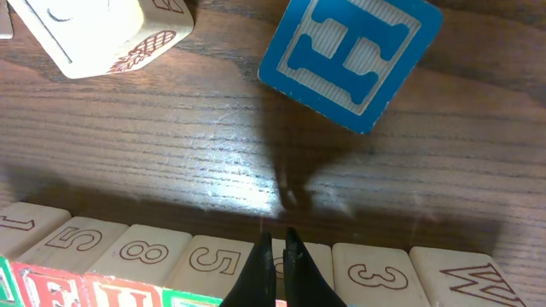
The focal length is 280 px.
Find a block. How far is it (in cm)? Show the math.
Location: (376, 280)
Endpoints: (334, 275), (416, 275)
Size in the image = 416 - 334 = 82 px
True size ~ 2.9 cm
Depth = focal length * true size / size in the image = 280 * 2.9 / 82 = 9.9 cm
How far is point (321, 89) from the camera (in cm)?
6.4
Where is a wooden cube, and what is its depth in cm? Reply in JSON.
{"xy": [103, 37], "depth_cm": 6.7}
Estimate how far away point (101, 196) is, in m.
0.124
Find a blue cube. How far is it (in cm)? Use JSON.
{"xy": [350, 43], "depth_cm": 5.9}
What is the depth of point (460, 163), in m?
0.095
